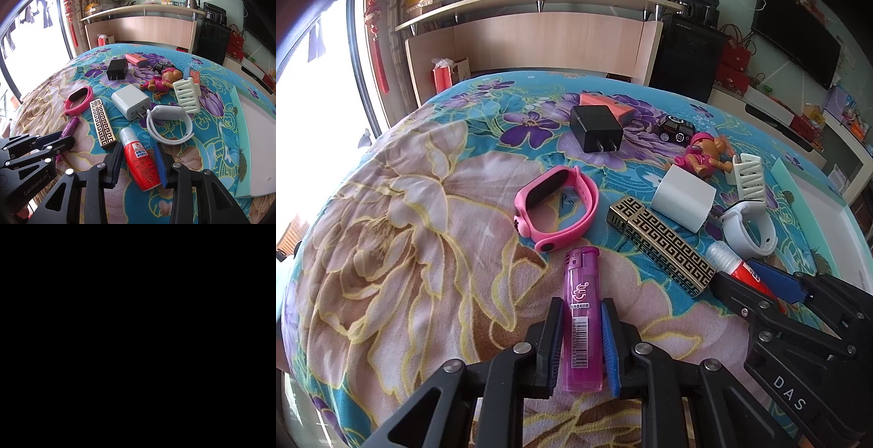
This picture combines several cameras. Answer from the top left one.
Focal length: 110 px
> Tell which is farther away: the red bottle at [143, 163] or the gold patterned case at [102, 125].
gold patterned case
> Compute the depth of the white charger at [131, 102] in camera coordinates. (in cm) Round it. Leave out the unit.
14
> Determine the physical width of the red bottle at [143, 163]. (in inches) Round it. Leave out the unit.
1
